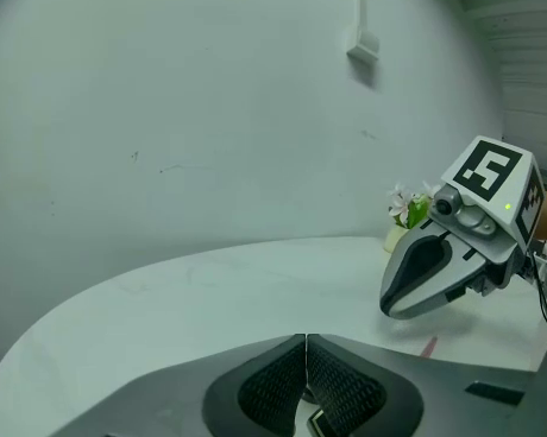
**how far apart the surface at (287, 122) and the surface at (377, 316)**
42.9 cm

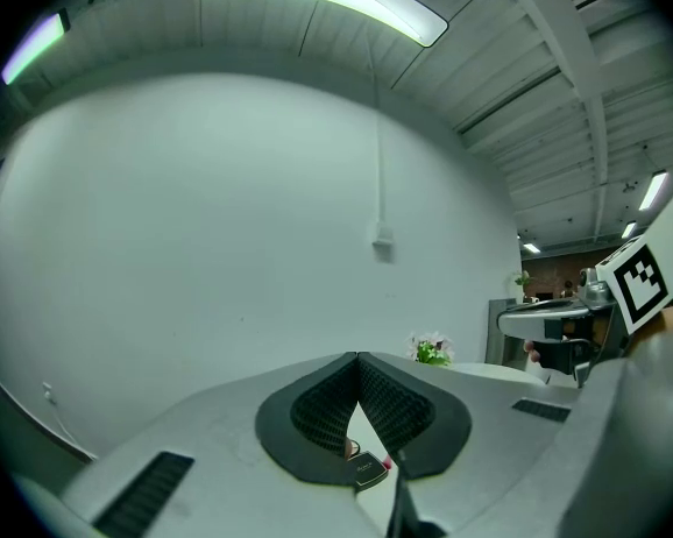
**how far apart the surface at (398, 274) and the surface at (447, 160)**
102.1 cm

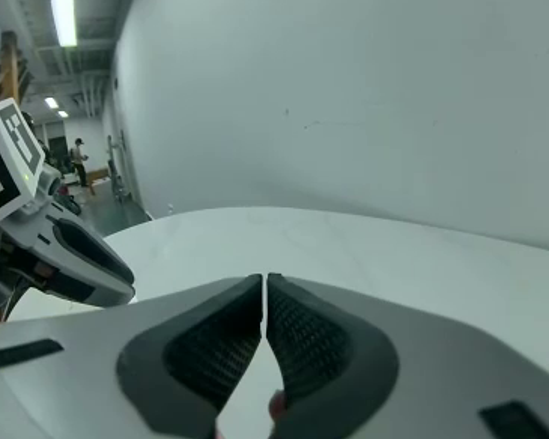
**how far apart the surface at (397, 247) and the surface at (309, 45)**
41.3 cm

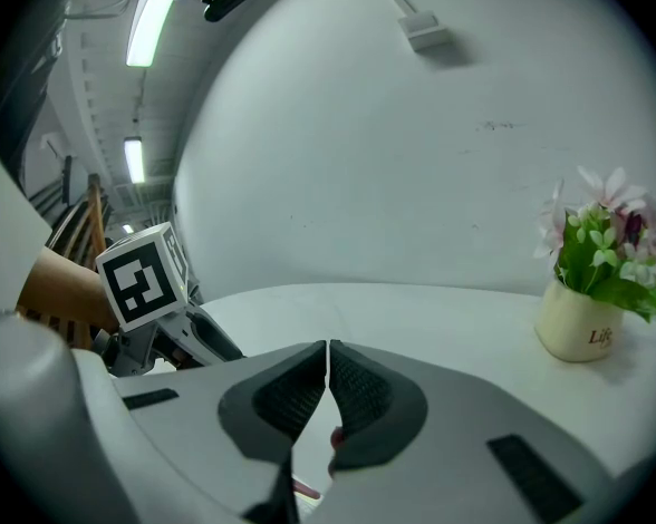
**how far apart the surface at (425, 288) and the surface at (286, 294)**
35.2 cm

